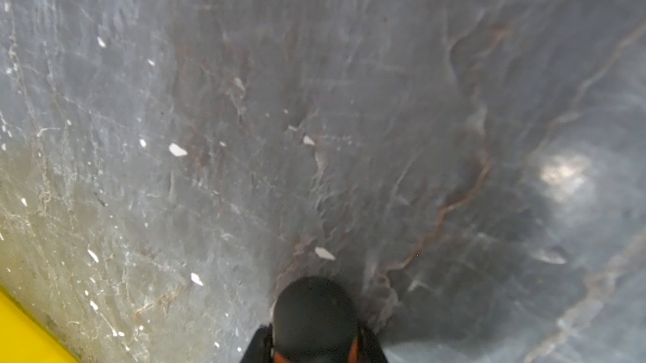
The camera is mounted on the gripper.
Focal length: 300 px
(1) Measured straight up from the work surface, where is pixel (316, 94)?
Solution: 0.0 centimetres
